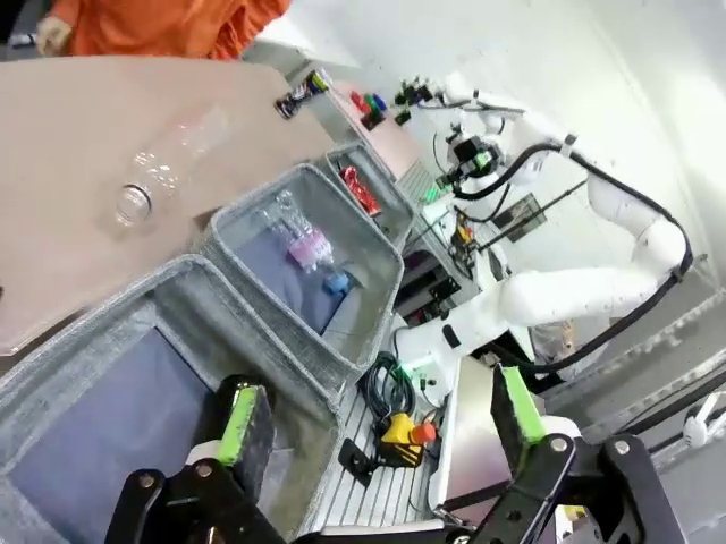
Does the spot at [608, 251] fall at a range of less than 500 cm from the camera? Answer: yes
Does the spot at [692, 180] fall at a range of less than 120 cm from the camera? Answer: no
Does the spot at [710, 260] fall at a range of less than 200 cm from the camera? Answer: no
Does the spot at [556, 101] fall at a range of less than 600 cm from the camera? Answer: yes
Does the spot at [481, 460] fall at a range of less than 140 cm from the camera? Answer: yes
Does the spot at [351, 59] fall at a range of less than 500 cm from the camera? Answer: yes
